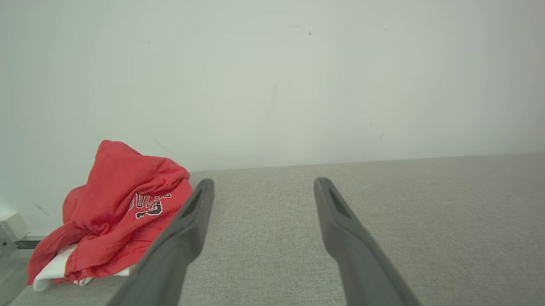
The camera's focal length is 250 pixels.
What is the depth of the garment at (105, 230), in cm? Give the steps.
Real span ≈ 17.3 cm
Edges: (73, 282), (153, 156)
Apparent span = √((153 - 73)² + (282 - 156)²) = 149 px
Depth = focal length · real span / apparent span = 250 · 17.3 / 149 = 29.0 cm
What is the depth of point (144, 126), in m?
0.635
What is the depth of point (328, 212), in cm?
9.5
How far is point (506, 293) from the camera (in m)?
0.216
